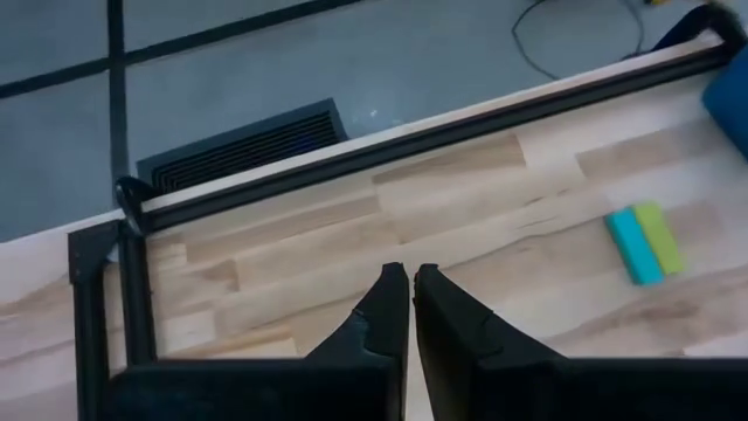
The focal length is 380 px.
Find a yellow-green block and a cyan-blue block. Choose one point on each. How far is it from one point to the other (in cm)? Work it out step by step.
Yellow-green block: at (648, 211), depth ≈ 38.9 cm
Cyan-blue block: at (639, 259), depth ≈ 37.6 cm
Gap in the image plane ≈ 5.1 cm
Depth gap = 38.9 - 37.6 = 1.3 cm
Straight-line distance = √(gap in the image plane² + depth gap²) = √(5.1² + 1.3²) = 5.3 cm
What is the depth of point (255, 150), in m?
0.811
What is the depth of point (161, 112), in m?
1.503
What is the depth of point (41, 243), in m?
0.452
